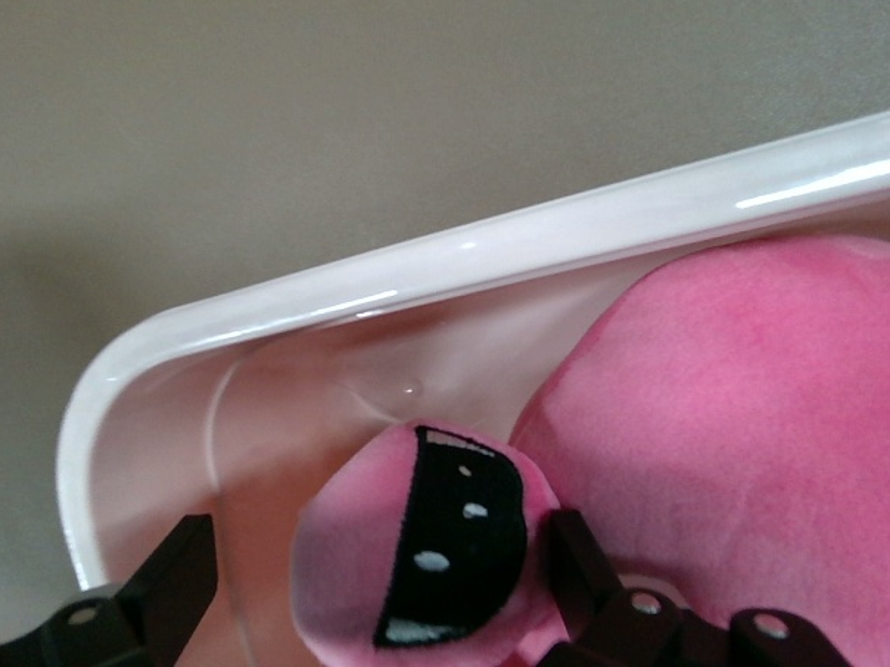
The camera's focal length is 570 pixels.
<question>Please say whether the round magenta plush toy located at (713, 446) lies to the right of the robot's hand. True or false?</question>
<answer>true</answer>
